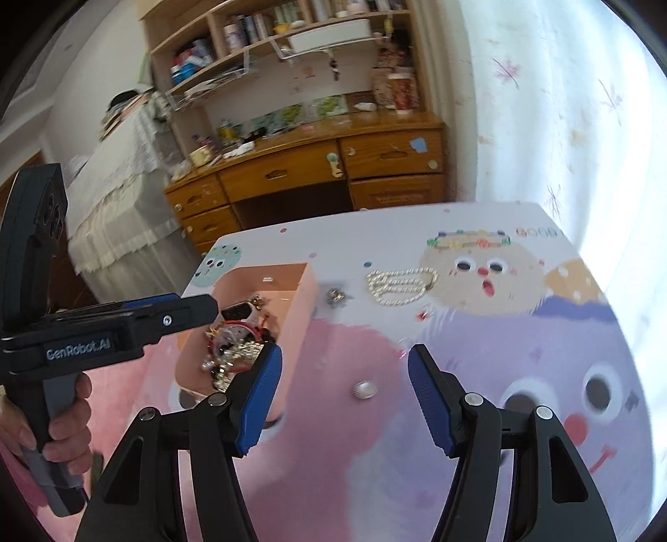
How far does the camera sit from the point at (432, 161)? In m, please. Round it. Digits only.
0.75
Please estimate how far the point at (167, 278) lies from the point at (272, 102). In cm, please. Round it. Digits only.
113
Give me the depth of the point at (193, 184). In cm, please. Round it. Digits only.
91
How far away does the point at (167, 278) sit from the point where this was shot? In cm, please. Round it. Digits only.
121
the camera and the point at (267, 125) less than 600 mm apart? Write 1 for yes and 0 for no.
0
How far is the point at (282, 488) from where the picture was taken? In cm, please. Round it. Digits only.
17
